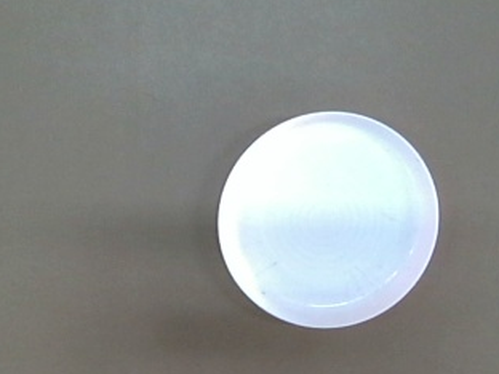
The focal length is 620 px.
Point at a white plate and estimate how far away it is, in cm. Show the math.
Position in the image: (330, 200)
Edge pixels: (218, 219), (437, 219)
Size in pixels = 437 − 218 = 219 px
Actual size ≈ 18.4 cm
Distance = focal length × actual size ÷ size in pixels = 620 × 18.4 ÷ 219 = 52.1 cm
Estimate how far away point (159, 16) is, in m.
0.502
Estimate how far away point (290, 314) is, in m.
0.539
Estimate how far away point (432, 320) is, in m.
0.550
